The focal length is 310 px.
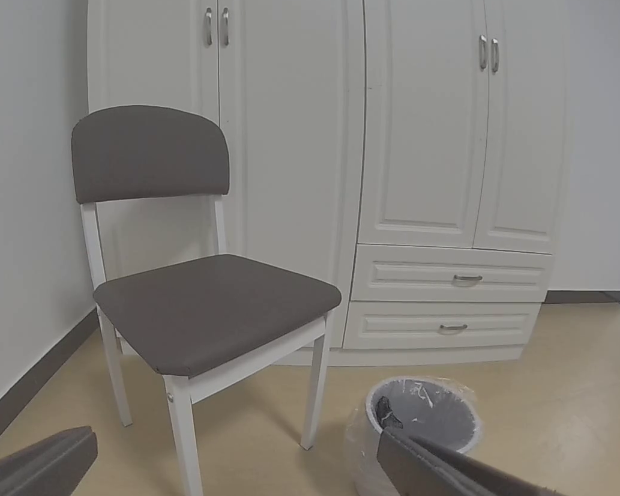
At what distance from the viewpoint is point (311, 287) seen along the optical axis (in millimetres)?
601

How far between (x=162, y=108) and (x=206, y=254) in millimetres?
434

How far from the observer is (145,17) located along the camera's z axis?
69.1cm

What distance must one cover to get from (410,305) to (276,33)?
905 millimetres

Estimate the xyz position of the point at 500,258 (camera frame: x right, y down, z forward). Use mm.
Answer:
(654, 23, 1022)

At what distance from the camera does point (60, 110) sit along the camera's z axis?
838 millimetres

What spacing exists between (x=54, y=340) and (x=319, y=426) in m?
0.932

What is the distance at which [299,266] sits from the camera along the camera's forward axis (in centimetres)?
94.4

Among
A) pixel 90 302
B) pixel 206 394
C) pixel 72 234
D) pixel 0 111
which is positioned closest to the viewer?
pixel 206 394

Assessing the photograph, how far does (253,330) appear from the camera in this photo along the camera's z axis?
42.4cm

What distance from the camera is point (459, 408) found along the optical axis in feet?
1.915

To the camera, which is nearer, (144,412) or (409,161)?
(144,412)

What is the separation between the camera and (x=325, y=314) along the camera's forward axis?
59.9cm

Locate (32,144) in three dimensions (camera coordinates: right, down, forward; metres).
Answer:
(-0.843, -0.359, 0.710)

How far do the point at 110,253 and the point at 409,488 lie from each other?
101.1 cm

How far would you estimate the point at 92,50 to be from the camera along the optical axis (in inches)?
27.10

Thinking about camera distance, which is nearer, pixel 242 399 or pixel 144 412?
pixel 144 412

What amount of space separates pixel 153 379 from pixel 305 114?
36.82 inches

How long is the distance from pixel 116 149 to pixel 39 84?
611 mm

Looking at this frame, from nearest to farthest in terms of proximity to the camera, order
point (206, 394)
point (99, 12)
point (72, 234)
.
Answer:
point (206, 394) → point (99, 12) → point (72, 234)

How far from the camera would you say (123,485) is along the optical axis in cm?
48.5

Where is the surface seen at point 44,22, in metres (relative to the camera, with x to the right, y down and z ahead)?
(-0.826, -0.811, 0.680)
